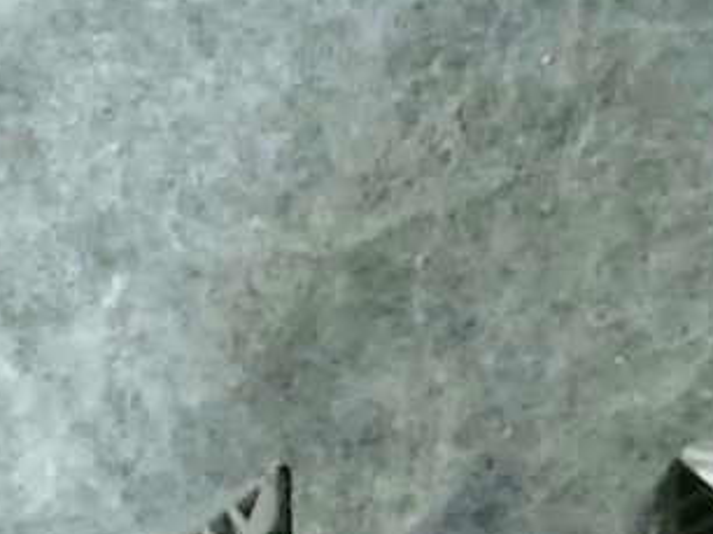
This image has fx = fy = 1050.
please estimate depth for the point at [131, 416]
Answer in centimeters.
The camera is 13.0 cm from the point at [131, 416].
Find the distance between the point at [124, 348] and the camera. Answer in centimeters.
I'd say 13.0 cm.
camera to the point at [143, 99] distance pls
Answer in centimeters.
The camera is 13.0 cm from the point at [143, 99].
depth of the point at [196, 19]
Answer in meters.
I'd say 0.129 m.
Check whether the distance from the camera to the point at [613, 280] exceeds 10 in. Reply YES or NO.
NO.
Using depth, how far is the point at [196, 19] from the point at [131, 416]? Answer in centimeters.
Approximately 4.8 cm.
